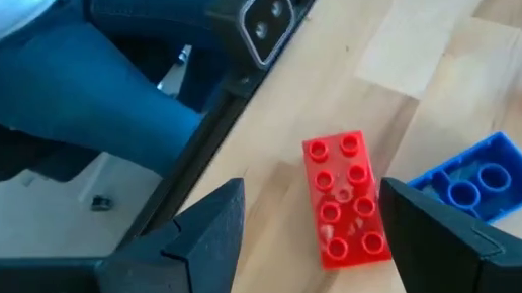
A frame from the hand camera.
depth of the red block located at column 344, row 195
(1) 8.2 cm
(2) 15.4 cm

2

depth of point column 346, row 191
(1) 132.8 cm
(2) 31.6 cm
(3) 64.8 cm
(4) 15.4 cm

4

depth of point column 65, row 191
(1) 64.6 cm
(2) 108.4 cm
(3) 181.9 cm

2

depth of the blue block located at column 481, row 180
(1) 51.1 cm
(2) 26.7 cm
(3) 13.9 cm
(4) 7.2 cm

3

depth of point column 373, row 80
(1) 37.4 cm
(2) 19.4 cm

2

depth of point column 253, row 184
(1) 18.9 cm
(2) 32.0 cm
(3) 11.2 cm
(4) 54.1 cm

1

